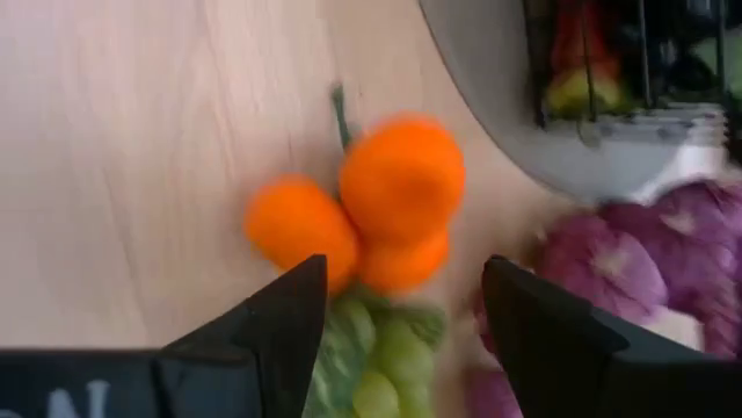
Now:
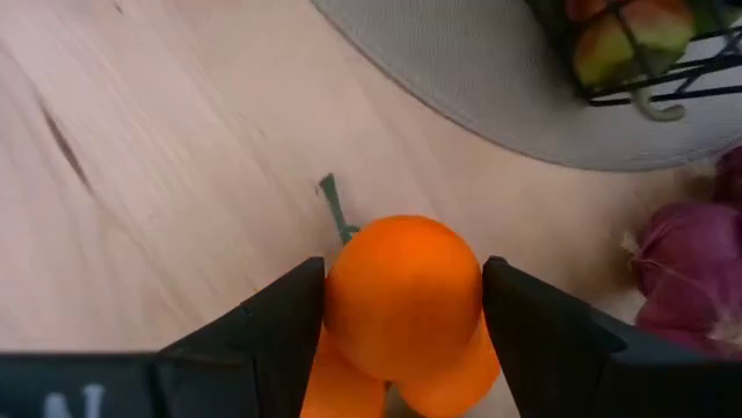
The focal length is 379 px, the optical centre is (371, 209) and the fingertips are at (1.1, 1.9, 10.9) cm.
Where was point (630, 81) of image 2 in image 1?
[579, 114]
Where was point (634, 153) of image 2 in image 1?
[558, 175]
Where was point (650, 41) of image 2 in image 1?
[599, 92]
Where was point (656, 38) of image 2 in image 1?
[602, 92]
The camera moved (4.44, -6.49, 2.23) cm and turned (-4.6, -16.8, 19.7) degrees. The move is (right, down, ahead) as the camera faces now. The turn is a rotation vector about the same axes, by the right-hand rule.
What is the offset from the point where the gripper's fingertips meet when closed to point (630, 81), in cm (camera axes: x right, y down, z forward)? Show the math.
In image 1: (579, 114)
Lens distortion: small
Without the rotation = (579, 114) rotated by (4.6, 16.8, -19.7) degrees = (698, -51)
Disparity in y = -51 - 81 = -132 px
Pixels from centre = -51 - 209 = -260 px
Depth = (focal length * move down - pixels from centre * move ahead) / disparity = (379 * (-6.49) - (-260) * 2.23) / (-132) = (-2459.71 - (-579.8)) / (-132) = -1879.91 / (-132) = 14.2 cm
Right of the camera = (x - centre x) * depth / focal length = (630 - 371) * 14.2 / 379 = 9.7 cm
Down from the camera = (y - centre y) * depth / focal length = (81 - 209) * 14.2 / 379 = -4.8 cm
Offset = (right, down, depth) - fingertips = (9.7, -4.8, 14.2) - (1.1, 1.9, 10.9) = (8.6, -6.7, 3.3) cm
Would closing now pinch that exact spot? no
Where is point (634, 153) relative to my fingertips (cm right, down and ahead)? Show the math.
In image 1: (558, 175)
Lens distortion: small
Without the rotation = (558, 175) rotated by (4.6, 16.8, -19.7) degrees = (692, 35)
Disparity in y = 35 - 153 = -118 px
Pixels from centre = 35 - 209 = -174 px
Depth = (focal length * move down - pixels from centre * move ahead) / disparity = (379 * (-6.49) - (-174) * 2.23) / (-118) = (-2459.71 - (-388.02)) / (-118) = -2071.69 / (-118) = 17.6 cm
Right of the camera ~ 12.4 cm
Down from the camera ~ -2.6 cm
Offset = (right, down, depth) - fingertips = (12.4, -2.6, 17.6) - (1.1, 1.9, 10.9) = (11.3, -4.5, 6.7) cm
Would closing now pinch that exact spot? no
